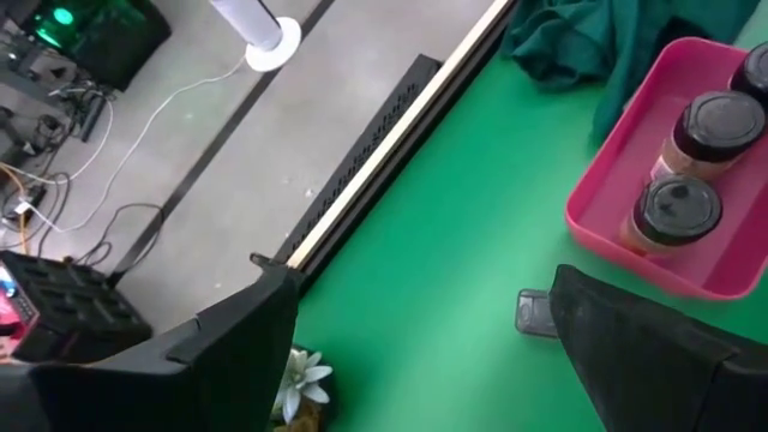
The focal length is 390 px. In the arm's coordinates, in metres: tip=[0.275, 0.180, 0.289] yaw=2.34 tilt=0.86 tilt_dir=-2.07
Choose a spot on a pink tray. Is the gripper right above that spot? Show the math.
Pink tray: pixel (713, 271)
Going straight down, the gripper lands at: (502, 372)
Offset right in the image ≈ 0.176 m
Offset up in the image ≈ 0.069 m
Image right, in the arm's axes = (cos(yaw), sin(yaw)) = (cos(2.34), sin(2.34)) = (-0.696, 0.718)
Image up, in the arm's axes = (-sin(yaw), cos(yaw)) = (-0.718, -0.696)
Move = offset right · image right + offset up · image up = 0.176 · (-0.696, 0.718) + 0.069 · (-0.718, -0.696) = (-0.172, 0.078) m
Target = tip + move = (0.275, 0.180) + (-0.172, 0.078) = (0.103, 0.258) m
Length of the move = √((-0.172)² + 0.078²) = 0.189 m
Lined up (within 0.02 m)? 0.189 ≥ 0.02, so no
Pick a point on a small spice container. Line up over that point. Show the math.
Small spice container: pixel (676, 215)
Going straight down, the gripper lands at: (502, 372)
Offset right in the image ≈ 0.125 m
Offset up in the image ≈ 0.079 m
Image right, in the arm's axes = (cos(yaw), sin(yaw)) = (cos(2.34), sin(2.34)) = (-0.696, 0.718)
Image up, in the arm's axes = (-sin(yaw), cos(yaw)) = (-0.718, -0.696)
Move = offset right · image right + offset up · image up = 0.125 · (-0.696, 0.718) + 0.079 · (-0.718, -0.696) = (-0.144, 0.035) m
Target = tip + move = (0.275, 0.180) + (-0.144, 0.035) = (0.131, 0.215) m
Length of the move = √((-0.144)² + 0.035²) = 0.148 m
Lined up already (within 0.02 m)? 0.148 ≥ 0.02, so no
